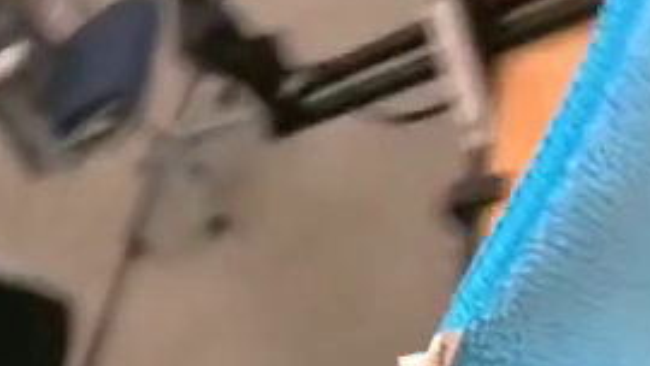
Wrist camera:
How far is point column 61, row 71 from where the picture was taken (centimeters)? Just the number.
234
Point column 309, row 275 and point column 256, row 184: distance (centimeters)? Just the number.
49
What's the depth of point column 355, row 172 in this frame (centimeters)? Just the number.
218
How far from the camera would you say point column 157, row 282 is (centimeters)? Just the number.
244
how far point column 355, row 172 from point column 61, row 71
Report lengths in centimeters. Just the number.
90
Can you tell how far point column 256, row 184 is from the camera (centimeters)? Just the number.
242
Estimate the camera's range to point column 155, row 311. Report lengths in centimeters. Just the number.
235
Checking: how far is point column 309, row 275 from my camera right now (centimeters)? Just the number.
203
